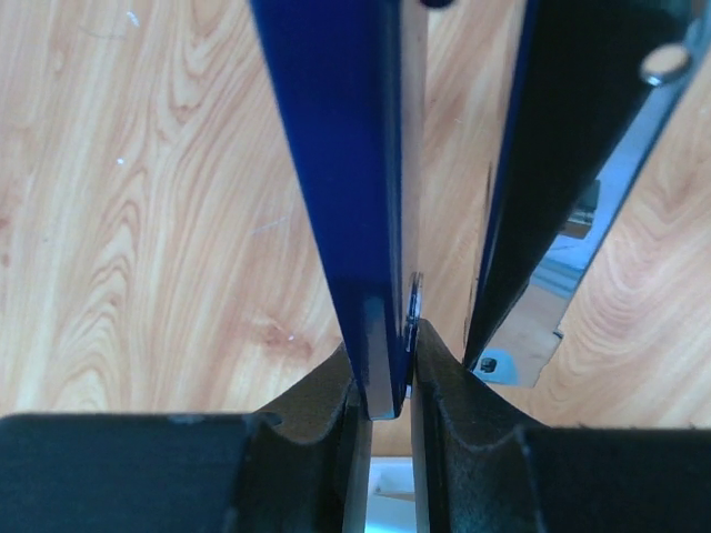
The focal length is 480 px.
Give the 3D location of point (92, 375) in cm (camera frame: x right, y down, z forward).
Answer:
(-14.7, 6.2, 28.2)

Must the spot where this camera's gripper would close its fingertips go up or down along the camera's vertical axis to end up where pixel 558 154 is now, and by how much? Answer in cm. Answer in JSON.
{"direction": "up", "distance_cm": 3.3}

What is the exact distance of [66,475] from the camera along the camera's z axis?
3.3 cm

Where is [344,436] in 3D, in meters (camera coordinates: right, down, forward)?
(-0.001, 0.024, 0.068)

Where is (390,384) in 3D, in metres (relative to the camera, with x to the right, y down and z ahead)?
(0.007, 0.023, 0.091)

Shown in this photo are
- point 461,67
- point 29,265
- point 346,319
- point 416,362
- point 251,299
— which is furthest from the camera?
point 29,265

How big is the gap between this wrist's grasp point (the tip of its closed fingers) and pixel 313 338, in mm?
85

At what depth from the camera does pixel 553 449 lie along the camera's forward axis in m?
0.031

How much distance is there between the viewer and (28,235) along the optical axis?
0.275m

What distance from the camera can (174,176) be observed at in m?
0.234

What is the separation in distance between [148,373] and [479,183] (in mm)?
200

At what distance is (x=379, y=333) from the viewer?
78 millimetres

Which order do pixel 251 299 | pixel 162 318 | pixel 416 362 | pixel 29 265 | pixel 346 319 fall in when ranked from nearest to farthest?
1. pixel 346 319
2. pixel 416 362
3. pixel 251 299
4. pixel 162 318
5. pixel 29 265

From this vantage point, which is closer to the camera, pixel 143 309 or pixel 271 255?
pixel 271 255

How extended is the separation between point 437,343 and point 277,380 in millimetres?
140

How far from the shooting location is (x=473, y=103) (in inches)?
7.10

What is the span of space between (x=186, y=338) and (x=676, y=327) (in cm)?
22.3

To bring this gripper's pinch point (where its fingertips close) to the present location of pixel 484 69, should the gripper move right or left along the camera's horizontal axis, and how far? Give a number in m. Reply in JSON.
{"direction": "right", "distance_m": 0.037}

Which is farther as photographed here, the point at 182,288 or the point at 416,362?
the point at 182,288

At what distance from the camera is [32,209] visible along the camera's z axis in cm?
26.9

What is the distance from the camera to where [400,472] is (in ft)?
0.706

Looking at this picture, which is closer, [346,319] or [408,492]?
[346,319]

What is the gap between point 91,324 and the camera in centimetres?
27.3

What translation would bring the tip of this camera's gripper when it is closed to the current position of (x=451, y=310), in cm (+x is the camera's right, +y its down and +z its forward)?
(2.9, 0.0, 5.2)

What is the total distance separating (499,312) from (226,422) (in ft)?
0.222

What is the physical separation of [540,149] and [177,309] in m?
0.225

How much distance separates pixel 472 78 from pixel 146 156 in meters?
0.156
